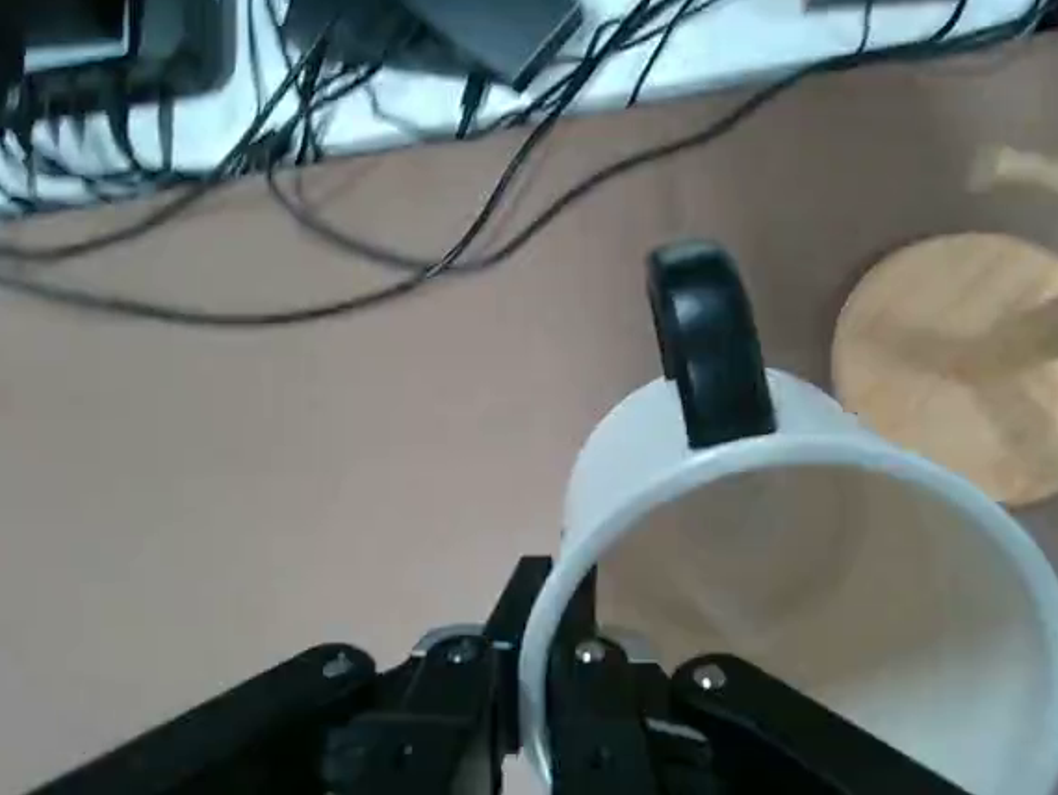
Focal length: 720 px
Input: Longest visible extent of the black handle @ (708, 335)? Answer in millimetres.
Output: 36 mm.
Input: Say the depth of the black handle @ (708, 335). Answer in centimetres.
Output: 12 cm.
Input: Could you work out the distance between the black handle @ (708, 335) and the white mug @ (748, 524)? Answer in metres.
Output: 0.10 m.
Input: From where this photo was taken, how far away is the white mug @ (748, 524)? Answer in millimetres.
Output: 201 mm.
